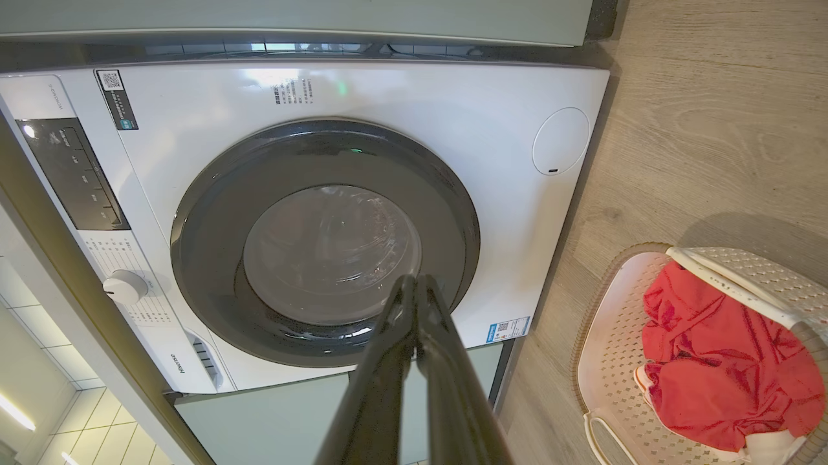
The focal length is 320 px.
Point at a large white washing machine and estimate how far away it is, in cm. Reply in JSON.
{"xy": [262, 185], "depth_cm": 43.4}
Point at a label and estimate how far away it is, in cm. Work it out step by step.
Pixel: (507, 330)
Endpoints: (488, 334), (528, 325)
Span in pixels = sqrt((528 - 488)**2 + (334 - 325)**2) = 41 px
Real span ~ 10.5 cm
Depth = focal length * real span / span in pixels = 320 * 10.5 / 41 = 82.0 cm
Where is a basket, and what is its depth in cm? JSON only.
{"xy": [757, 281], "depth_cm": 27.4}
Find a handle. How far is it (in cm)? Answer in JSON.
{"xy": [590, 417], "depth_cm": 44.3}
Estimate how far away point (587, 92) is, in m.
0.51
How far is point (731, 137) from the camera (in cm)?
37.6
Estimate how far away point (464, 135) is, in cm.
49.5
